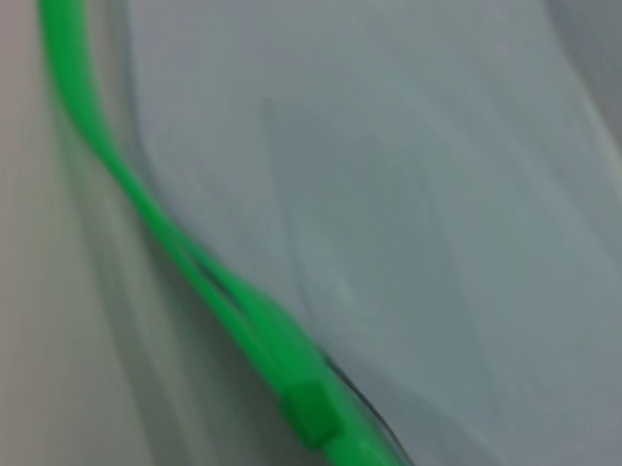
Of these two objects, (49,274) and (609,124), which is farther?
(609,124)

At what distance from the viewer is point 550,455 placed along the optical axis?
0.920 ft

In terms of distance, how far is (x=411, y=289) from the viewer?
280 millimetres

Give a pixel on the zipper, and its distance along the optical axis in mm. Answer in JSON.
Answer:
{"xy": [166, 235], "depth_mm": 237}

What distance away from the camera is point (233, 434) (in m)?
0.221

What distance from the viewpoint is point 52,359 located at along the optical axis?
0.206 meters

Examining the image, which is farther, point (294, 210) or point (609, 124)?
point (609, 124)

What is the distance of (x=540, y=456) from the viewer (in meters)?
0.277

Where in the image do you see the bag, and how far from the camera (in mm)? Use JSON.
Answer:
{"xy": [409, 166], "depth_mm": 308}

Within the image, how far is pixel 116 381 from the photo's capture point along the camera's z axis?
0.694 ft

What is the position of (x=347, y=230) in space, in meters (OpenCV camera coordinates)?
(0.010, -0.001, 0.275)

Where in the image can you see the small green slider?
[305,409]

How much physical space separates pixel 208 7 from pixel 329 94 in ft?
0.141

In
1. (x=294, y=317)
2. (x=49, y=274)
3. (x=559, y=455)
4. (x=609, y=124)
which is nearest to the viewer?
(x=49, y=274)

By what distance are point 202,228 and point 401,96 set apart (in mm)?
107

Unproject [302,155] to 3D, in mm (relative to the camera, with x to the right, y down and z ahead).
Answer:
(-2, -21, 279)

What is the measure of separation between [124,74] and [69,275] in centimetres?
6.1

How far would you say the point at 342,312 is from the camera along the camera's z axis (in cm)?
25.8

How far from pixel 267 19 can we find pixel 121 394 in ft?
0.439

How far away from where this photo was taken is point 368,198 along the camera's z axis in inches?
11.32
